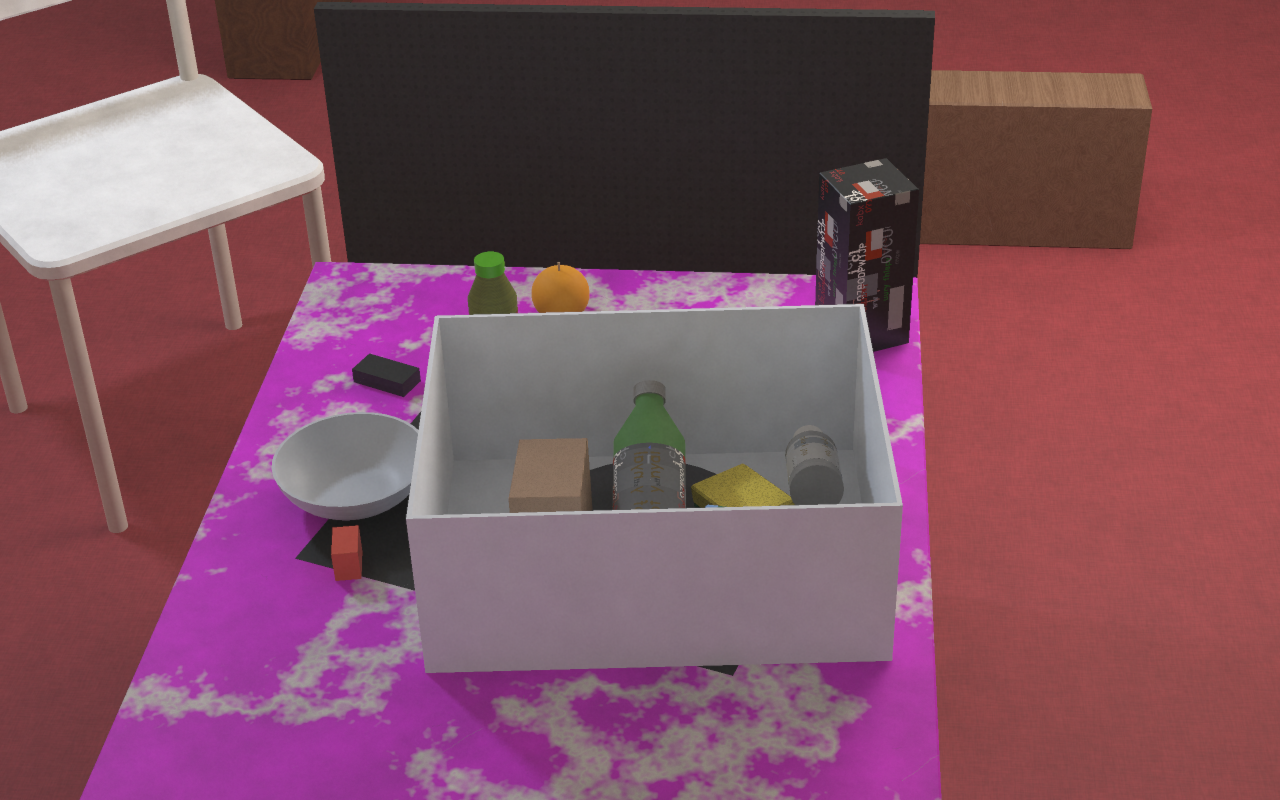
<question>Which of the surface at (x=94, y=670) and the block located at (x=386, y=375) is the camera farther from? Reply in plain English.</question>
<answer>the surface at (x=94, y=670)</answer>
<question>Depth estimate for the surface at (x=763, y=653), please. Round it. Reply in plain English.</question>
<answer>It's about 1.6 metres away.</answer>
<question>how far away is the bowl located at (x=347, y=465) from the camera in this shot
Round it. Reply in plain English.</question>
<answer>Roughly 1.9 metres.</answer>
<question>Which of the surface at (x=620, y=302) and the bottle located at (x=813, y=468) is the camera farther from? Reply in plain English.</question>
<answer>Looks like the surface at (x=620, y=302).</answer>
<question>Camera-to-surface at (x=55, y=412) range? Round it. Reply in plain English.</question>
<answer>Maybe 3.0 metres.</answer>
<question>How far does the camera sit from the surface at (x=481, y=289)? Round it. Reply in plain English.</question>
<answer>Roughly 1.9 metres from the viewpoint.</answer>
<question>What's the distance from my viewpoint to the surface at (x=201, y=72)? Round it. Reply in plain English.</question>
<answer>It's 4.0 metres away.</answer>
